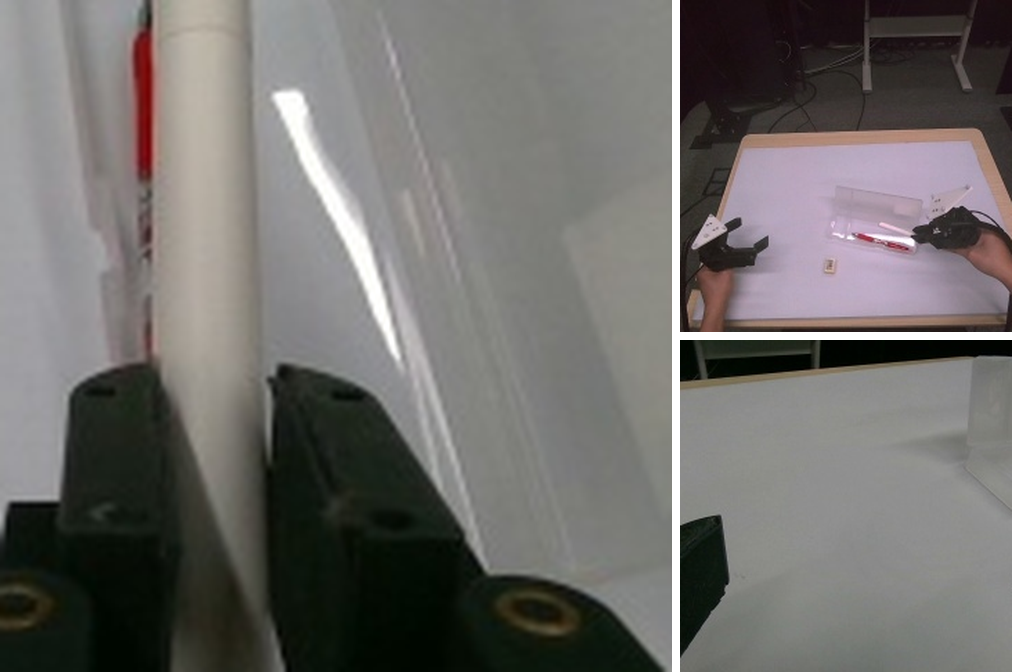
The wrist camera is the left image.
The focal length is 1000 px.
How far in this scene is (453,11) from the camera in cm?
25.1

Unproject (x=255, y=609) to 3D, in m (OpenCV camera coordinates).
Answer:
(-0.007, 0.023, 0.085)

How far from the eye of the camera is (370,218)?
234 millimetres

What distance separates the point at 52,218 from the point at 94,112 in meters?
0.030

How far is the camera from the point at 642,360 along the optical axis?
184 millimetres

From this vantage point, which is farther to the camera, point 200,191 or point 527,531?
point 527,531

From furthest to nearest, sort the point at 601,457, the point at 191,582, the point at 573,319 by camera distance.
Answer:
the point at 601,457 → the point at 573,319 → the point at 191,582

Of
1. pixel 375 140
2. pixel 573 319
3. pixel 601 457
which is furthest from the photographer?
pixel 375 140

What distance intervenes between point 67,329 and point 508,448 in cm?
9.5

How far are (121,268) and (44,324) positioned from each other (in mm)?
21

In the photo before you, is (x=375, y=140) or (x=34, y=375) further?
(x=375, y=140)

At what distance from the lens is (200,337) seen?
0.295ft

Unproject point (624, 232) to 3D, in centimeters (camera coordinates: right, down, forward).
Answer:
(4.8, -1.8, 18.9)

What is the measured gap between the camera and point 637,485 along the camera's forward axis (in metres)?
0.182

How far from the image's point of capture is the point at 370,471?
0.077 m

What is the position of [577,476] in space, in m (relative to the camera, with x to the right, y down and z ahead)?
(0.048, 0.029, 0.220)

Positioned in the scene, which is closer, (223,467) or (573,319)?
(223,467)

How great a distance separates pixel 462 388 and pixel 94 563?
16.1 centimetres

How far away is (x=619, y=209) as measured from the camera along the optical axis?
0.624 feet

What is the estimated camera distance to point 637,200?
187mm

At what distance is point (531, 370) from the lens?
227mm

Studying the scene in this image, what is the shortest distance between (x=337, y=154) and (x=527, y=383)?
0.220 ft
